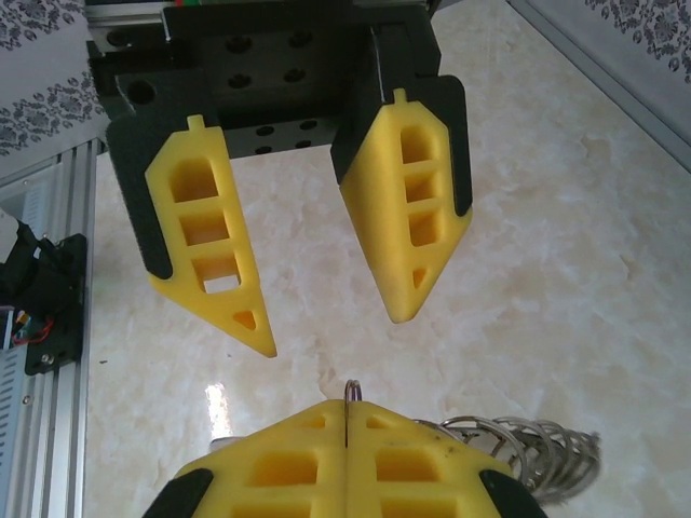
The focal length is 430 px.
Which is closest to the camera between pixel (69,479) and pixel (366,118)?
Answer:
Pixel (366,118)
Please tell me the depth of pixel (376,363) as seen from the camera. Measure in meters.
Answer:
0.423 meters
Let me know the depth of pixel (659,455). Measure in meters.
Answer:
0.331 meters
